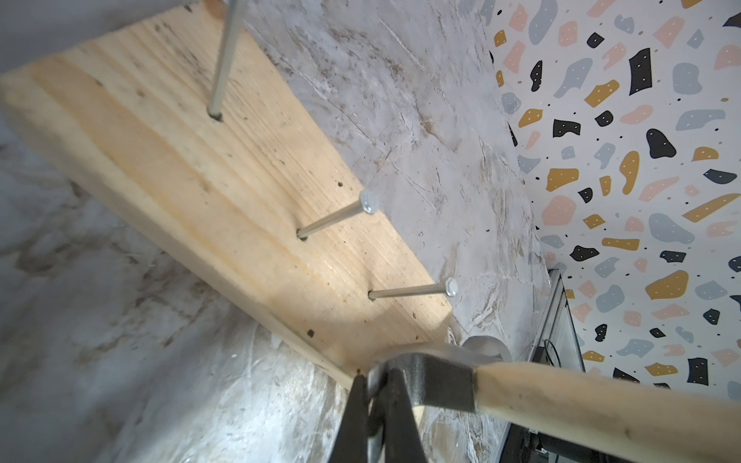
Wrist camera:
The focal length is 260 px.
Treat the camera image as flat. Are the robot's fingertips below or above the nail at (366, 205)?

Below.

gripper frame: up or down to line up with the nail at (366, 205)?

Up.

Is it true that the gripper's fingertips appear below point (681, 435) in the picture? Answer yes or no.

No.

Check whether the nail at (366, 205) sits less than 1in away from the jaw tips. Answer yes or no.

No.

